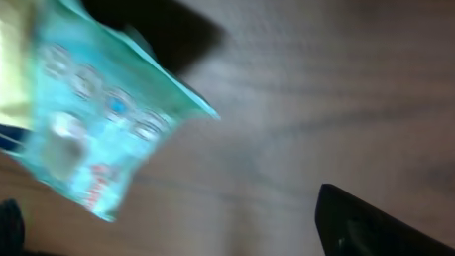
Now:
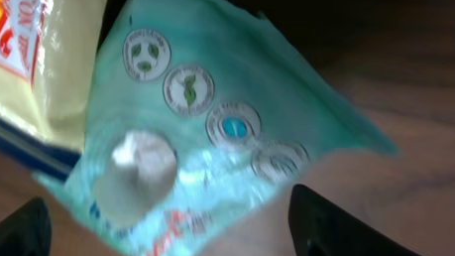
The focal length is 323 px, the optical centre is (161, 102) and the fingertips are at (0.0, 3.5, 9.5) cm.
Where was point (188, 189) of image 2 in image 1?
[99, 149]
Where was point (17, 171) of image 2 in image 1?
out of view
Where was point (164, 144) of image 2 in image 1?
[77, 120]
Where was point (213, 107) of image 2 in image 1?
[102, 93]
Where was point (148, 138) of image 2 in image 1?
[68, 117]
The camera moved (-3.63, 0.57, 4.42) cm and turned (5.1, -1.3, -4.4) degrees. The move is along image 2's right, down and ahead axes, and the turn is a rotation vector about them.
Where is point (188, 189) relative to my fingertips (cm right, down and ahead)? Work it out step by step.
Match in image 1: (99, 149)
Lens distortion: small
Without the rotation = (99, 149) rotated by (-5.1, 1.3, 4.4) degrees = (101, 174)
Disparity in x = 101 - 188 = -87 px
Pixels from centre = 101 - 161 = -60 px
Depth = (focal length * move right - pixels from centre * move ahead) / disparity = (323 * (-3.63) - (-60) * 4.42) / (-87) = (-1172.49 - (-265.2)) / (-87) = -907.29 / (-87) = 10.4 cm
Right of the camera = (x - centre x) * depth / focal length = (188 - 161) * 10.4 / 323 = 0.9 cm
Down from the camera = (y - centre y) * depth / focal length = (189 - 102) * 10.4 / 323 = 2.8 cm
Offset = (right, down, depth) - fingertips = (0.9, 2.8, 10.4) - (0.0, 3.5, 9.5) = (0.9, -0.7, 0.9) cm
Between the fingers? maybe
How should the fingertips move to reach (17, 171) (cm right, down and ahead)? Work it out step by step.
Match in image 1: out of view, so can't triangulate
Estimated depth ≈ 16.8 cm
Right of the camera = (x - centre x) * depth / focal length = (17 - 161) * 16.8 / 323 = -7.5 cm
Down from the camera = (y - centre y) * depth / focal length = (171 - 102) * 16.8 / 323 = 3.6 cm
Offset = (right, down, depth) - fingertips = (-7.5, 3.6, 16.8) - (0.0, 3.5, 9.5) = (-7.5, 0.1, 7.3) cm
Between the fingers? no
